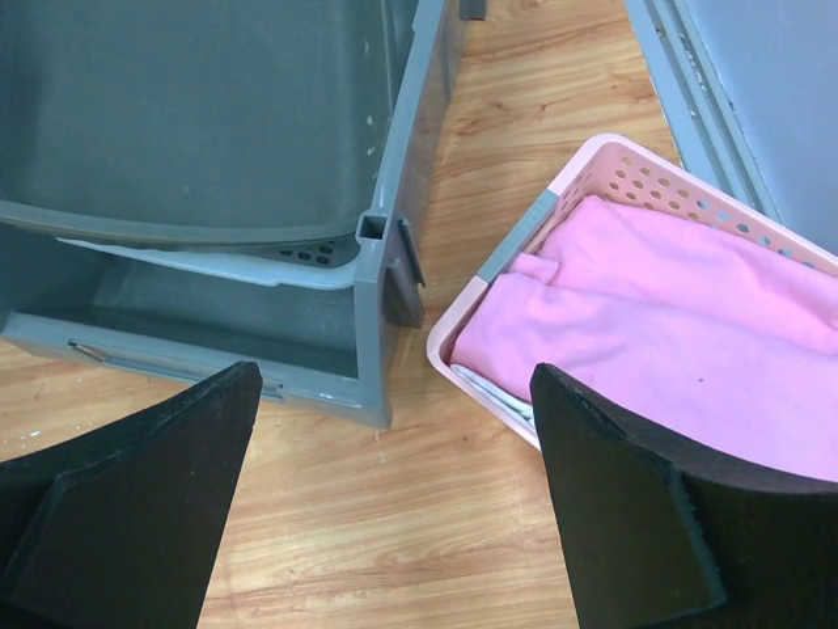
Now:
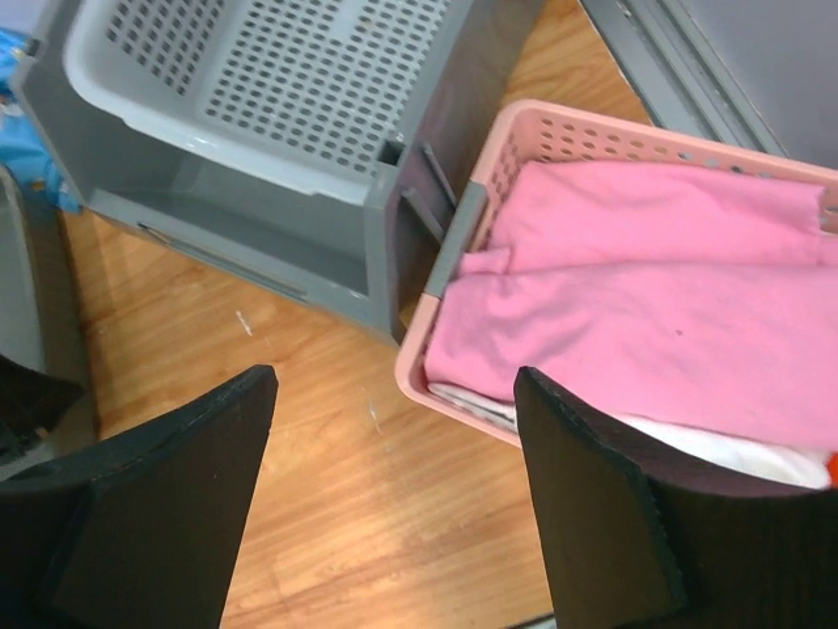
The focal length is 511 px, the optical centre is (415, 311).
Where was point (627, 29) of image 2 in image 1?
[690, 125]
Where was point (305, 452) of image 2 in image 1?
[294, 444]
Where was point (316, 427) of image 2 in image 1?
[312, 421]
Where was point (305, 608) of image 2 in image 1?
[253, 609]
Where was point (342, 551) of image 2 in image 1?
[308, 555]
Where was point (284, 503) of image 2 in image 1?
[258, 492]
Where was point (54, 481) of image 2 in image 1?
on the gripper
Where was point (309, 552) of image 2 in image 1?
[273, 549]
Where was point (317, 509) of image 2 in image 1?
[292, 505]
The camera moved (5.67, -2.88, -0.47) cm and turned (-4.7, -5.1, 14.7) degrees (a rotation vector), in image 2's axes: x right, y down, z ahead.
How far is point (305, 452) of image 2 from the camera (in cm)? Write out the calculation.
Same point in image 1: (294, 444)
Lens distortion: small
Without the rotation = (294, 444) rotated by (4.7, 5.1, -14.7) degrees = (374, 419)
Disparity in x = 374 - 305 = 69 px
Pixels from centre = 374 - 415 = -41 px
Depth = (focal length * move right - pixels from centre * move ahead) / disparity = (511 * 5.67 - (-41) * (-0.47)) / 69 = (2897.37 - 19.27) / 69 = 2878.1 / 69 = 41.7 cm
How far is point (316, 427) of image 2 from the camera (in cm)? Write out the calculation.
Same point in image 1: (312, 421)
Lens distortion: small
Without the rotation = (312, 421) rotated by (4.7, 5.1, -14.7) degrees = (384, 393)
Disparity in x = 384 - 316 = 68 px
Pixels from centre = 384 - 415 = -31 px
Depth = (focal length * move right - pixels from centre * move ahead) / disparity = (511 * 5.67 - (-31) * (-0.47)) / 68 = (2897.37 - 14.57) / 68 = 2882.8 / 68 = 42.4 cm
